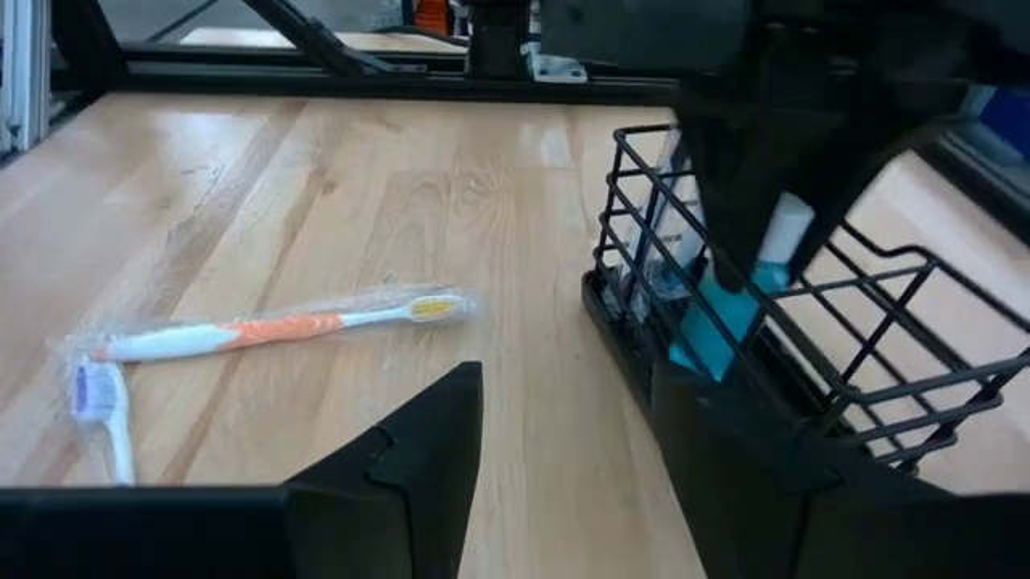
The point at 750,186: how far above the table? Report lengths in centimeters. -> 11.5
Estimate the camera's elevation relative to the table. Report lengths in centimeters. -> 20.5
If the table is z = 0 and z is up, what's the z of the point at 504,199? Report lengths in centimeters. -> 0.0
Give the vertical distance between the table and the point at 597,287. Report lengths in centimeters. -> 1.5
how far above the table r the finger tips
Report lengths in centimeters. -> 11.7
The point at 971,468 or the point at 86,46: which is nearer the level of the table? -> point at 971,468
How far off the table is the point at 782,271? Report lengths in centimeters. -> 8.0
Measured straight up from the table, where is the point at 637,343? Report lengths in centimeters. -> 1.5
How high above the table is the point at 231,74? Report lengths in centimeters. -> 1.7
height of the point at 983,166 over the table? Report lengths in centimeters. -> 1.9
